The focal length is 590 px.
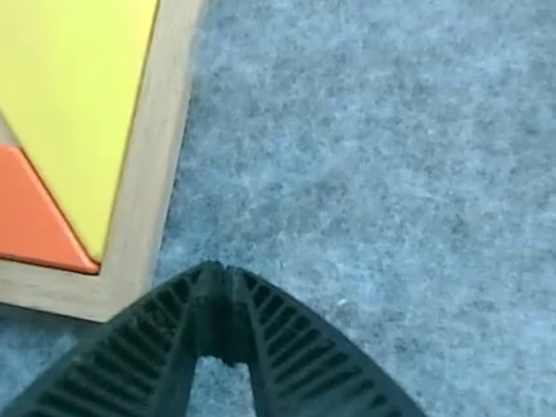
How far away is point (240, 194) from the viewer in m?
0.14

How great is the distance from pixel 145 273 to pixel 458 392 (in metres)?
0.07

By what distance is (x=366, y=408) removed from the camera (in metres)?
0.09

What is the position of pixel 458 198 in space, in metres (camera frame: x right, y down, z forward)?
(0.042, -0.003, 0.138)

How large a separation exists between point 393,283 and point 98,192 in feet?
0.23

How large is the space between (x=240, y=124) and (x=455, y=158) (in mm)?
51

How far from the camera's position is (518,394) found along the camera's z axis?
0.14m

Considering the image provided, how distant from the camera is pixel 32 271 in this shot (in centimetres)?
12.9

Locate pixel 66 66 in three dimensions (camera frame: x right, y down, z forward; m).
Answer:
(-0.048, -0.032, 0.131)

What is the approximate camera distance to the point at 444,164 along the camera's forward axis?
0.14 metres

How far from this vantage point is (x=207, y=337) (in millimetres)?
116

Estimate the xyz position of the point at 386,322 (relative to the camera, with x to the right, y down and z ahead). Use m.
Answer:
(0.024, 0.026, 0.136)

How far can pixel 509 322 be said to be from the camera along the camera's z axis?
0.14 metres

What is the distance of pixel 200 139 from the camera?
139mm

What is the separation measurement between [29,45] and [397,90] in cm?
8.6

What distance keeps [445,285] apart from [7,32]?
116 millimetres

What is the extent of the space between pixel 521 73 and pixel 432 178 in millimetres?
32

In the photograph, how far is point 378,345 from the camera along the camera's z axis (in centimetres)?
13.6
